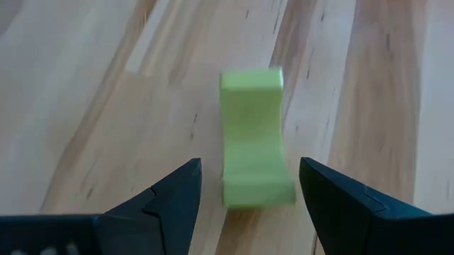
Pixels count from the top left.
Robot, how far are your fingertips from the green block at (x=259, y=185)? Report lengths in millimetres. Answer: 15 millimetres
